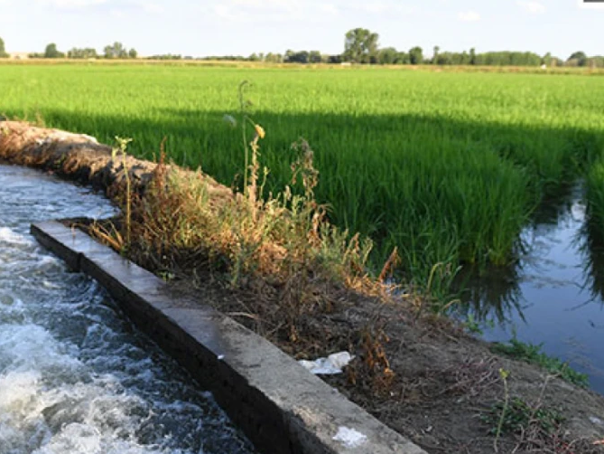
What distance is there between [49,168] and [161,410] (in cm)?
679

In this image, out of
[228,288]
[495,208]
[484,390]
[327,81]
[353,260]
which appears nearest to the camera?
[484,390]

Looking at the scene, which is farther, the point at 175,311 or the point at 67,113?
the point at 67,113

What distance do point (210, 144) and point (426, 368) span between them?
600cm

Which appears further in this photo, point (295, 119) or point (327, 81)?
point (327, 81)

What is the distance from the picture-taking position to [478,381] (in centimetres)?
322

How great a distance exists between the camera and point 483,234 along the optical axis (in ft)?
19.8

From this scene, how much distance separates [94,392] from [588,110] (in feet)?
53.0

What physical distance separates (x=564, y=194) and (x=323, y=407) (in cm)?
744

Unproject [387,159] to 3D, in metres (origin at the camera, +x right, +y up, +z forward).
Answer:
(0.91, 0.72, 7.58)

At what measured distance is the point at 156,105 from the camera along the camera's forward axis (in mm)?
15008

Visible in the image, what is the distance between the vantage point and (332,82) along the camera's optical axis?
3103 centimetres

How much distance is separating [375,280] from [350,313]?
82 centimetres

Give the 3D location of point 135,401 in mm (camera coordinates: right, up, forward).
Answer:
(-782, -818, 3215)

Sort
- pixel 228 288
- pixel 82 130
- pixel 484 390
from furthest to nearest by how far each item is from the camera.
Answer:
1. pixel 82 130
2. pixel 228 288
3. pixel 484 390

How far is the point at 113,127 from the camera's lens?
11.0m

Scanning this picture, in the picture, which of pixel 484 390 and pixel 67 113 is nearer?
pixel 484 390

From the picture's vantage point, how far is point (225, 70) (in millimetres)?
52723

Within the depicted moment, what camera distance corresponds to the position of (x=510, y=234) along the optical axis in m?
6.22

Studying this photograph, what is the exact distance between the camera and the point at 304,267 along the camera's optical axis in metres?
3.99

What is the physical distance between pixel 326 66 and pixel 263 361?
7127 centimetres

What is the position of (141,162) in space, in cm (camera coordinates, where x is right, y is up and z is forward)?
(-166, 67, 709)

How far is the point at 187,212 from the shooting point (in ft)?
15.6
